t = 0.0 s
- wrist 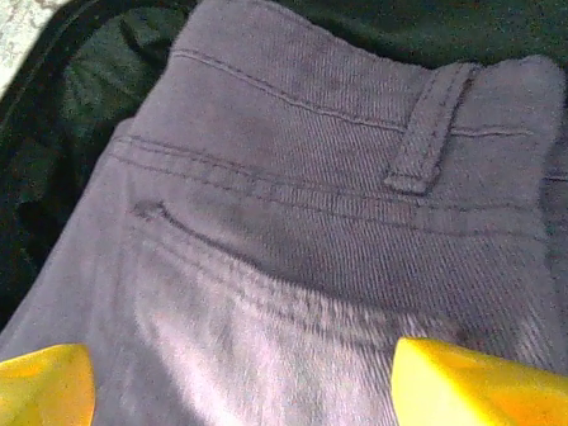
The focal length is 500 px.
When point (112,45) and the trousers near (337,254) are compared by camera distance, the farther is point (112,45).
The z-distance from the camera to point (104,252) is 196 mm.
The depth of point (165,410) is 176 mm.
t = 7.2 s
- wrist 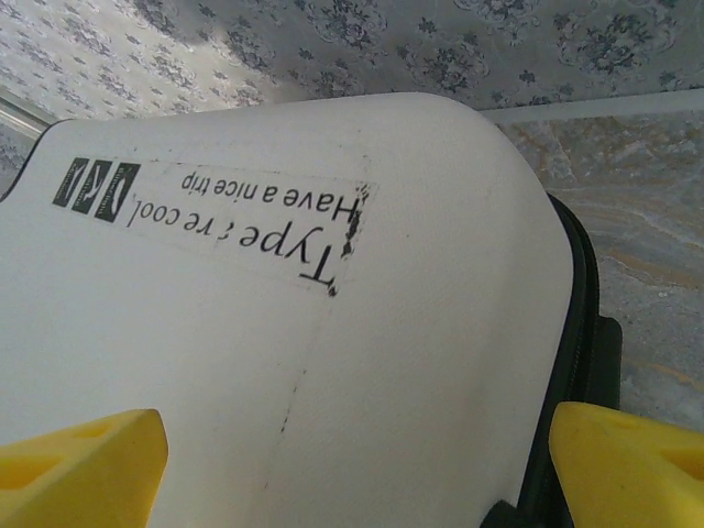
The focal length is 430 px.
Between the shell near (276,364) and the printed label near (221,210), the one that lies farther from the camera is the printed label.
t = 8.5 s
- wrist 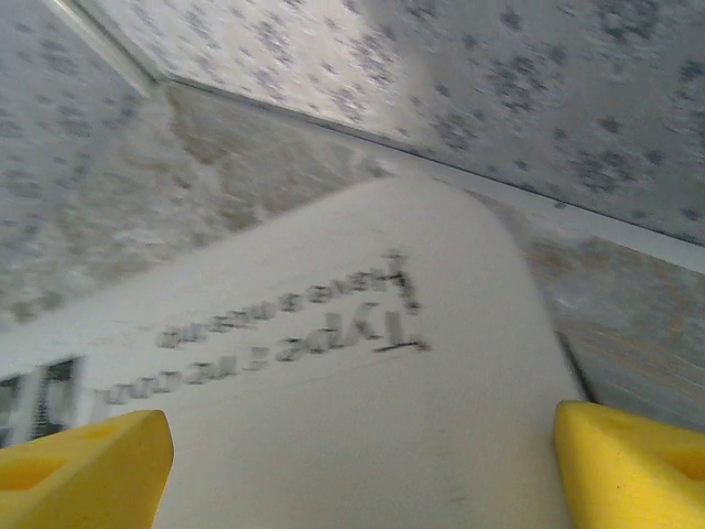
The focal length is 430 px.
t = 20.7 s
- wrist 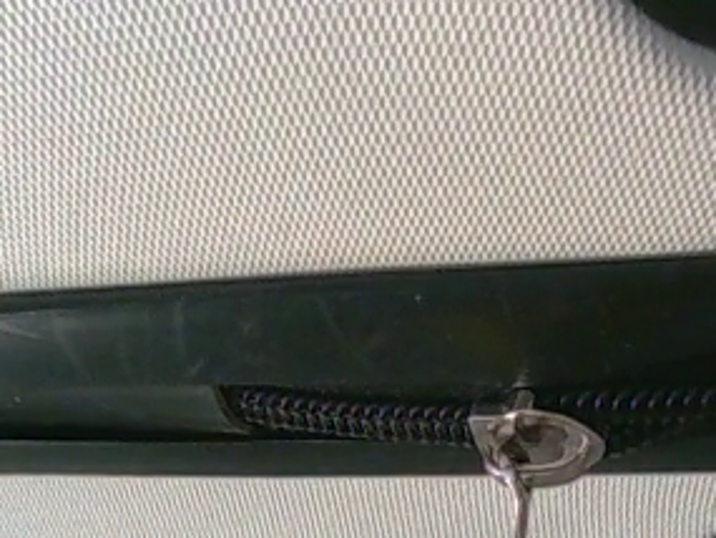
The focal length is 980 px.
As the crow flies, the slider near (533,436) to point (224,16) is 51 mm.
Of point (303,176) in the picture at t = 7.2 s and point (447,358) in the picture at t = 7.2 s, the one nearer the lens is point (447,358) in the picture at t = 7.2 s.
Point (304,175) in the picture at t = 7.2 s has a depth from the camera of 128 mm.
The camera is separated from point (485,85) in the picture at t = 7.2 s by 345 mm.
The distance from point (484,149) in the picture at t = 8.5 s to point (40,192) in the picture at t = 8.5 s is 636 mm.
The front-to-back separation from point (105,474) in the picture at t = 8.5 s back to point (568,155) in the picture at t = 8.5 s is 224 mm.
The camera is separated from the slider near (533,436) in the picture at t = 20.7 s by 100 mm.
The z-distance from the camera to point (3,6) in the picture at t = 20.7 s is 82 mm.
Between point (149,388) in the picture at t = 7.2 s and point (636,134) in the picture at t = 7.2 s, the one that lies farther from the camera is point (636,134) in the picture at t = 7.2 s.
